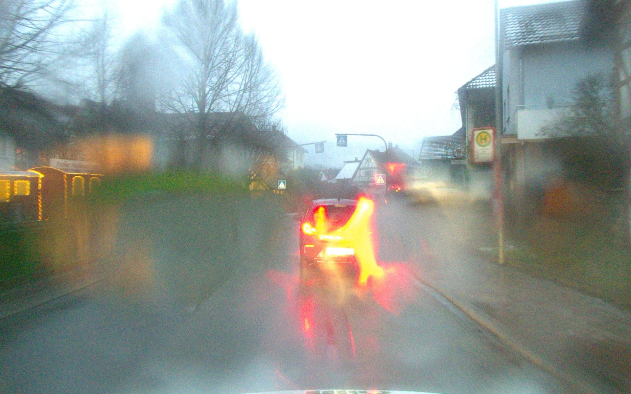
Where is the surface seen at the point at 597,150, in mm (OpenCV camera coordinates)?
(6090, -909, 11657)

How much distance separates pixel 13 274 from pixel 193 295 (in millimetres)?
2808

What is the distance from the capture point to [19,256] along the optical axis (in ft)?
27.7

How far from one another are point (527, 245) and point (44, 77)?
40.7ft

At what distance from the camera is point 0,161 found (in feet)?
121

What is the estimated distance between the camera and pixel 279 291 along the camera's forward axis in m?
8.72

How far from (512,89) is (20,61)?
59.6 feet

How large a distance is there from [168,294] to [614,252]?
27.2 ft

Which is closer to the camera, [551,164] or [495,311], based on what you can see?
[495,311]

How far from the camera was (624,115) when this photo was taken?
35.2 ft

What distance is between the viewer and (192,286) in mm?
8761

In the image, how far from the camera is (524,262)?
10.9 meters

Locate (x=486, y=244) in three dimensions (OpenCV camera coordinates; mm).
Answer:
(4326, 1267, 13858)

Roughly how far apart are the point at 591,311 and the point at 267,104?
21.2m

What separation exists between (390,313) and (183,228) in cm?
1267

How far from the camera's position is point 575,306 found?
7157mm

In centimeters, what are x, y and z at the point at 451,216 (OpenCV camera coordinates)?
(612, 102, 2480)

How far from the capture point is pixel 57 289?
8663mm

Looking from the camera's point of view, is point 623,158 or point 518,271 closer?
point 518,271

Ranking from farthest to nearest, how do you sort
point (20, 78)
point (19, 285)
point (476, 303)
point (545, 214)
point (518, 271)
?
point (545, 214) → point (20, 78) → point (518, 271) → point (19, 285) → point (476, 303)

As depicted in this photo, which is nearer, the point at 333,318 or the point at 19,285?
the point at 19,285

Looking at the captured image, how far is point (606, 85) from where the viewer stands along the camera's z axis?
495 inches

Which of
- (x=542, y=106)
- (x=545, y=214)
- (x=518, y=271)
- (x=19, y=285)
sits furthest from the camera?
(x=542, y=106)
